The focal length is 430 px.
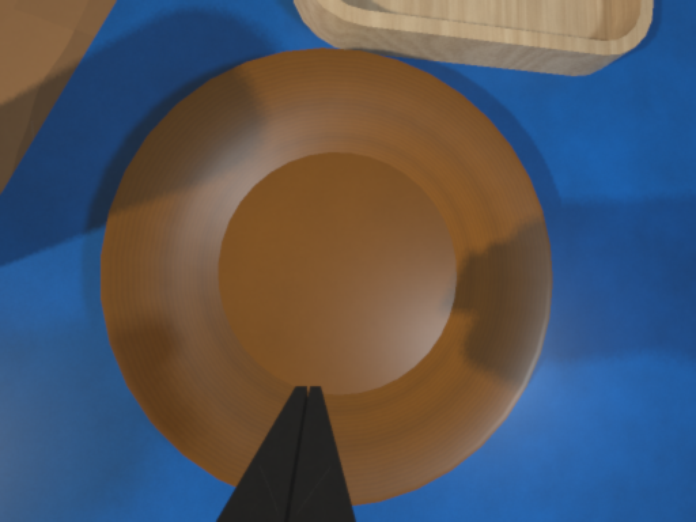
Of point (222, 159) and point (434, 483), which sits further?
point (434, 483)

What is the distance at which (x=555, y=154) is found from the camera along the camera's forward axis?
0.779ft

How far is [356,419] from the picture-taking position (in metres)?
0.197

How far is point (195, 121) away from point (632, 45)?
22.4cm

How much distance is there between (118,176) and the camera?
7.54 inches

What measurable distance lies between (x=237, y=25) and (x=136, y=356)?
158 mm

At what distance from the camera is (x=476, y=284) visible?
21.4 cm

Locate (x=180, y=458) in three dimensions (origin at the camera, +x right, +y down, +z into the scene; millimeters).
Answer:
(-74, 87, 189)

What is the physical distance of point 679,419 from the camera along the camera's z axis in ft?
0.795

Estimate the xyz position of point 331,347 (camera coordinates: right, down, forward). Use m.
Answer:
(-0.008, 0.040, 0.201)

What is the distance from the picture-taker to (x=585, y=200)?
0.239 m

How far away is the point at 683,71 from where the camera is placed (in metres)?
0.259

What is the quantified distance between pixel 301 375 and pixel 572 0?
0.252 m

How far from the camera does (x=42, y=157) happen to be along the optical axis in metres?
0.186

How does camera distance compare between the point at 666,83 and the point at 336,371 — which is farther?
the point at 666,83

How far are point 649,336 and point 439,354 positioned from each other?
128mm

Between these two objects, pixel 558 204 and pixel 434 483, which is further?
pixel 558 204
